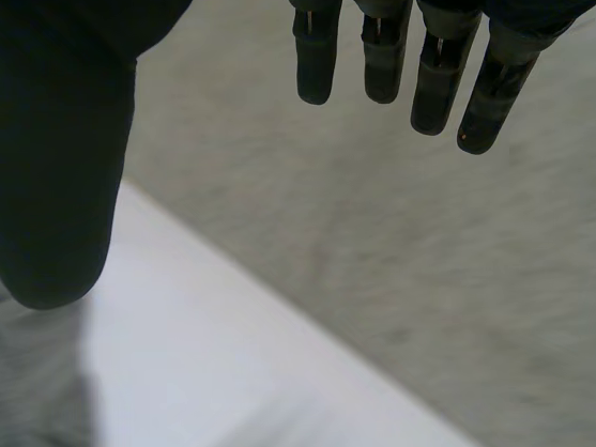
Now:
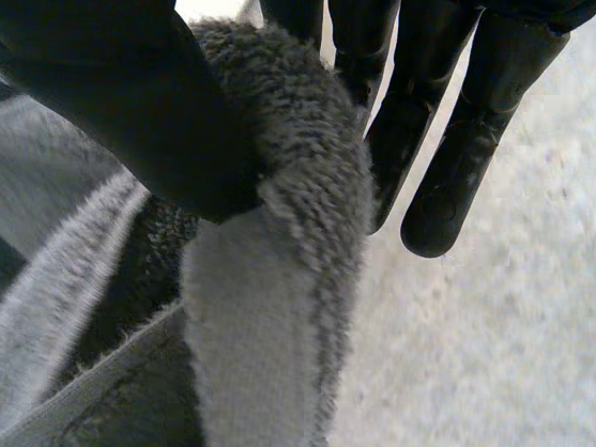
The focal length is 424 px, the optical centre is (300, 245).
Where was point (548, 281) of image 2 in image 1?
[532, 135]
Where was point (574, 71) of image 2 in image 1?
out of view
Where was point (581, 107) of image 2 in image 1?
out of view
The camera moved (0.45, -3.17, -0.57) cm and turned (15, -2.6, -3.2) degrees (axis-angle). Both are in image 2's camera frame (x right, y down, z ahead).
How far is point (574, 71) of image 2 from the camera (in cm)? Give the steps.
Same point in image 1: out of view, so can't triangulate
Estimated depth ≈ 63.3 cm
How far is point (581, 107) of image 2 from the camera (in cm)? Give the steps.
Same point in image 1: out of view, so can't triangulate
Estimated depth ≈ 61.9 cm
